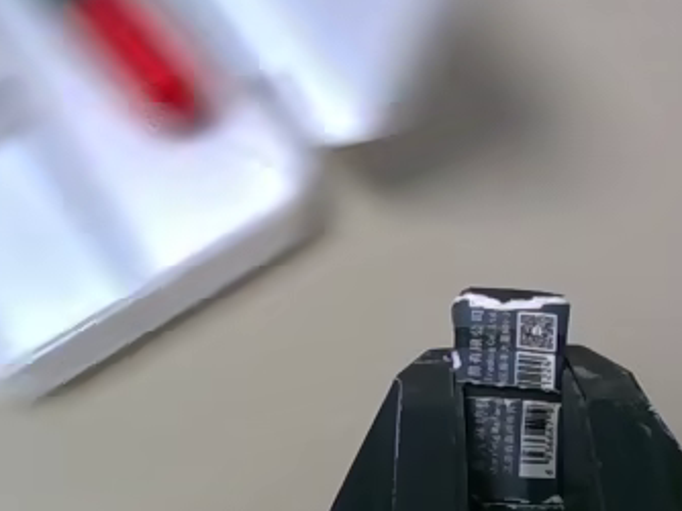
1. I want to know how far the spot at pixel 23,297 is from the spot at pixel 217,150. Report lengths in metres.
0.053 metres
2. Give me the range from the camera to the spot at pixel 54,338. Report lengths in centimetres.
17.2 centimetres
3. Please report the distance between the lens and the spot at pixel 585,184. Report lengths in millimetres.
201 millimetres
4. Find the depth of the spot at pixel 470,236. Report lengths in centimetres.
19.5 centimetres
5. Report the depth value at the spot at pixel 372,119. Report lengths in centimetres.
16.9 centimetres
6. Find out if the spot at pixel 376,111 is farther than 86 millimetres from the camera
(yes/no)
yes
